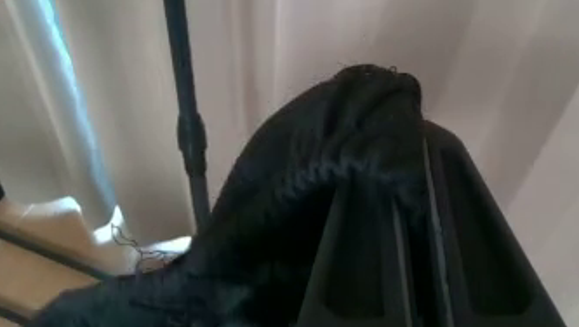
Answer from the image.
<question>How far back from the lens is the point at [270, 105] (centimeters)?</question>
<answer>That's 85.5 cm.</answer>
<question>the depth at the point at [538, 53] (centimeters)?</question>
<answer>Looks like 62.0 cm.</answer>
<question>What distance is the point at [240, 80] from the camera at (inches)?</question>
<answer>Around 37.1 in.</answer>
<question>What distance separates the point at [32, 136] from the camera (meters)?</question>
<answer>Roughly 1.340 m from the viewpoint.</answer>
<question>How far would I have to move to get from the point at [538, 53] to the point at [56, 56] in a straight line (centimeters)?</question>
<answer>82.1 cm</answer>
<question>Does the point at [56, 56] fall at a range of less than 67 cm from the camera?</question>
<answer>no</answer>
